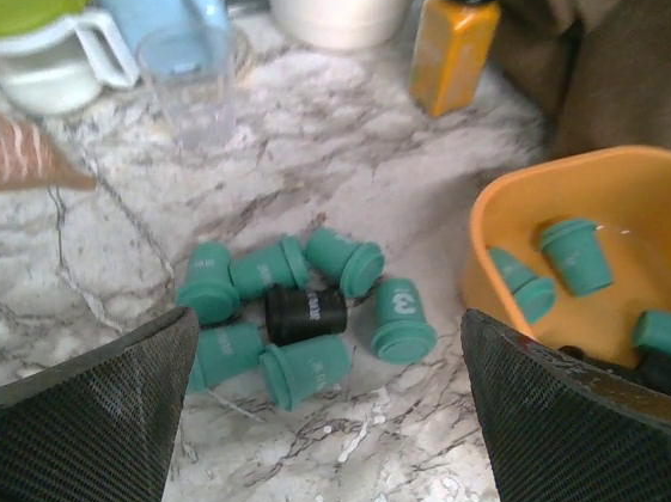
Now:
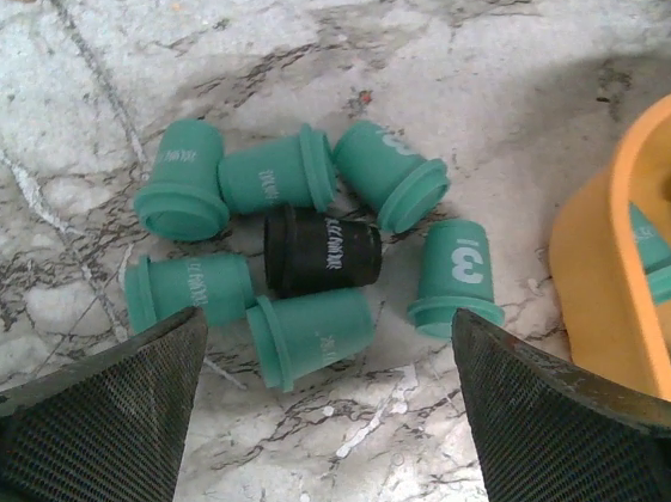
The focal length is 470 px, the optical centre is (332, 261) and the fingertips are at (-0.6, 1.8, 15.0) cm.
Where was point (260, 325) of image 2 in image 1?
[270, 360]
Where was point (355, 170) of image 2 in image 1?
[320, 258]
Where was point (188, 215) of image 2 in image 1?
[213, 298]
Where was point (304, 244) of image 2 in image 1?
[293, 305]
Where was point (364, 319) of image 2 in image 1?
[342, 351]
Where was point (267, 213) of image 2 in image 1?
[265, 293]
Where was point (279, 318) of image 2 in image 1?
[283, 353]
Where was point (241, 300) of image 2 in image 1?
[255, 352]
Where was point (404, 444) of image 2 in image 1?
[388, 445]
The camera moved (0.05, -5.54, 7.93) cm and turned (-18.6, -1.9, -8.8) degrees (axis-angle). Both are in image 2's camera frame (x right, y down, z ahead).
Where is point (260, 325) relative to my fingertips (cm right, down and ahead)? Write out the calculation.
Match in image 1: (270, 360)
Lens distortion: small
Without the rotation = (270, 360) rotated by (18.6, 1.9, 8.8) degrees = (284, 197)
Shift in y = 197 - 325 = -128 px
Pixels from centre = 197 - 261 = -64 px
Depth = (focal length · move down - pixels from centre · move ahead) / shift = (470 · (-5.54) - (-64) · 7.93) / (-128) = (-2603.8 - (-507.52)) / (-128) = -2096.28 / (-128) = 16.4 cm
Right of the camera = (x - centre x) · depth / focal length = (260 - 332) · 16.4 / 470 = -2.5 cm
Down from the camera = (y - centre y) · depth / focal length = (325 - 261) · 16.4 / 470 = 2.2 cm
From the fingertips = (right, down, depth) - fingertips = (-2.5, 2.2, 16.4) - (-0.6, 1.8, 15.0) = (-1.9, 0.4, 1.4) cm
Is that point where the fingertips would close? maybe
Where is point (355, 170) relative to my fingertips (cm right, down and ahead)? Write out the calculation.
Match in image 1: (320, 258)
Lens distortion: small
Without the rotation = (320, 258) rotated by (18.6, 1.9, 8.8) degrees = (348, 99)
Shift in y = 99 - 170 = -71 px
Pixels from centre = 99 - 261 = -162 px
Depth = (focal length · move down - pixels from centre · move ahead) / shift = (470 · (-5.54) - (-162) · 7.93) / (-71) = (-2603.8 - (-1284.66)) / (-71) = -1319.14 / (-71) = 18.6 cm
Right of the camera = (x - centre x) · depth / focal length = (355 - 332) · 18.6 / 470 = 0.9 cm
Down from the camera = (y - centre y) · depth / focal length = (170 - 261) · 18.6 / 470 = -3.6 cm
From the fingertips = (right, down, depth) - fingertips = (0.9, -3.6, 18.6) - (-0.6, 1.8, 15.0) = (1.5, -5.4, 3.6) cm
Is that point where the fingertips would close? no
